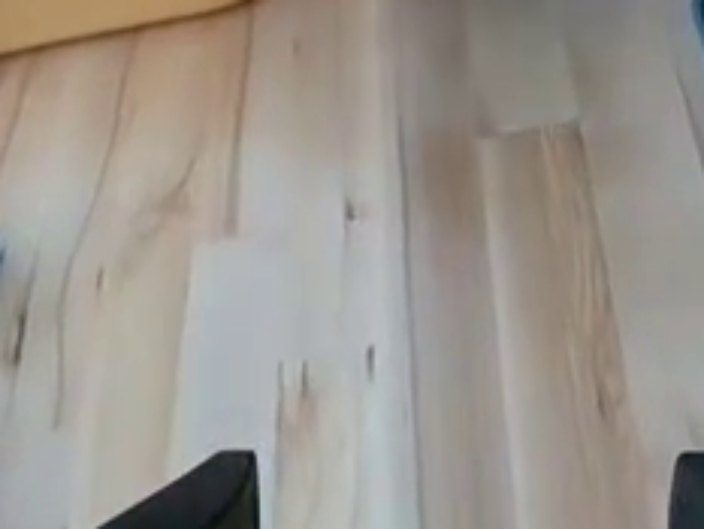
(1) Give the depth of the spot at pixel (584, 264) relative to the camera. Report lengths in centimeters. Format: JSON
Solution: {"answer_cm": 37.6}
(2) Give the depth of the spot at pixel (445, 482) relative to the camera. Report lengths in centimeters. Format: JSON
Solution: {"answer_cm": 33.8}
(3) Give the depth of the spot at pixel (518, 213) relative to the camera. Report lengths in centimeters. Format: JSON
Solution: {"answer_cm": 40.1}
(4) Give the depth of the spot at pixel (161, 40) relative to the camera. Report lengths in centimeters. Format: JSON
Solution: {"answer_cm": 54.2}
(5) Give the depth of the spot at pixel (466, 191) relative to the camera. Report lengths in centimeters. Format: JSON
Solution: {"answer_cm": 41.6}
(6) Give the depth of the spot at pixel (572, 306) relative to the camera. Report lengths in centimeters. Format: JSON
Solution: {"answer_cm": 36.6}
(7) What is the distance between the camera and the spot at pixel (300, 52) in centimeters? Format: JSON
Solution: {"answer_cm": 50.1}
